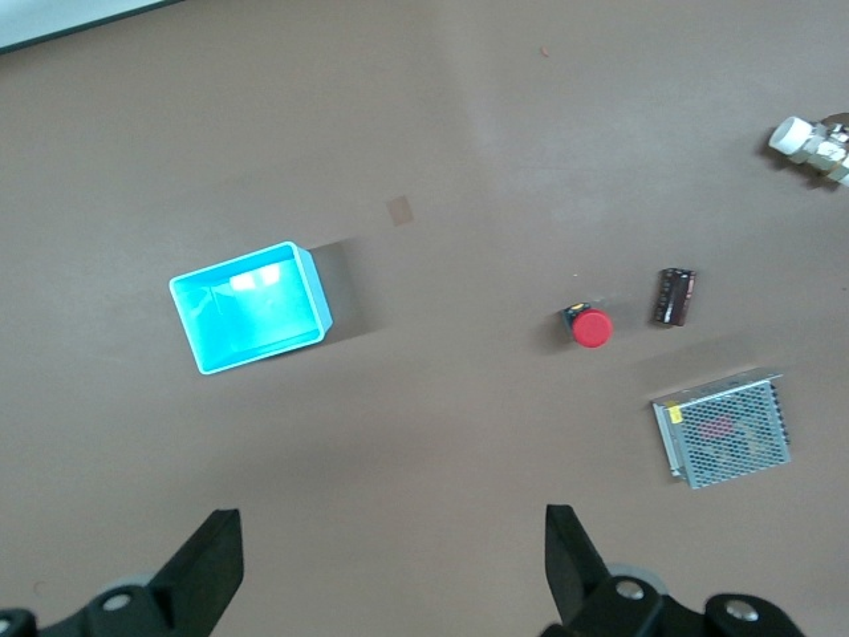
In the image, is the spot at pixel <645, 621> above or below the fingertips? below
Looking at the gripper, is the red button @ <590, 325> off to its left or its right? right
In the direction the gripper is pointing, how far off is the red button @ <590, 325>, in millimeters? 365
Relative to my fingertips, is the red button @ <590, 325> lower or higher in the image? higher
